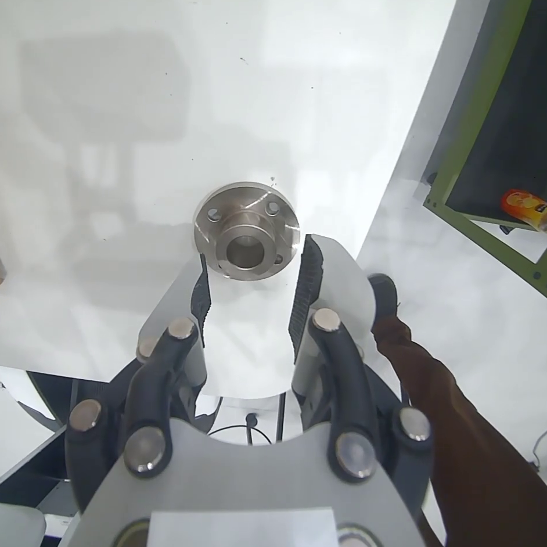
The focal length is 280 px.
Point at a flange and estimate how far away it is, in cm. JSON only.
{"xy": [245, 231], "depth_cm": 13.0}
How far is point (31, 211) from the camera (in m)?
0.15
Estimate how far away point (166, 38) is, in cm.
10.9
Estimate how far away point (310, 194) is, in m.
0.14
